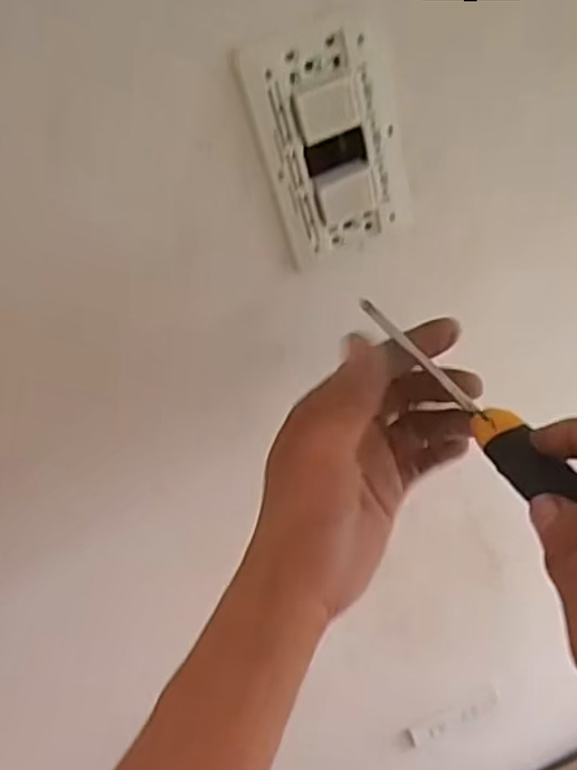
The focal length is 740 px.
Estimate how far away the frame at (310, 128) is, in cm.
36.3
